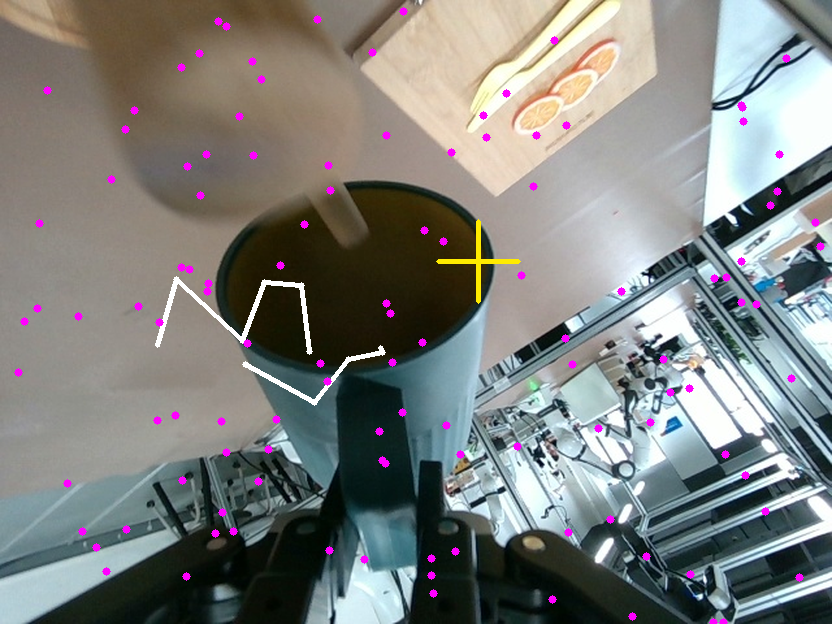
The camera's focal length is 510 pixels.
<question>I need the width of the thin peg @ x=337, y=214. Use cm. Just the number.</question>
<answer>1.3</answer>
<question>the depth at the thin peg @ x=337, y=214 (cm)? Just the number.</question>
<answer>17.3</answer>
